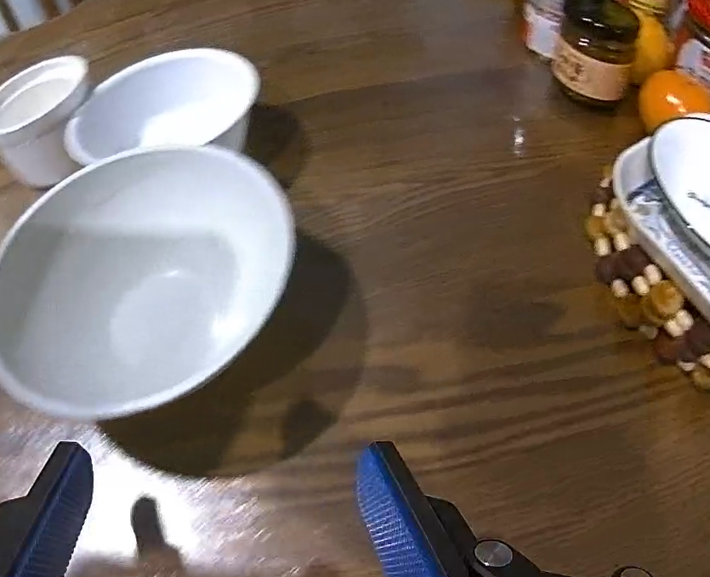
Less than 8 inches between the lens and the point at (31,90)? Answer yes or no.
no
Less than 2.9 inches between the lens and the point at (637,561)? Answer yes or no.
no
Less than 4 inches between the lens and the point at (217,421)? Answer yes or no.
no
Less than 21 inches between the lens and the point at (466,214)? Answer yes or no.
yes
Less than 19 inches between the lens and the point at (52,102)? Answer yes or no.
yes
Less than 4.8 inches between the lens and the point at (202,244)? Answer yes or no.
no
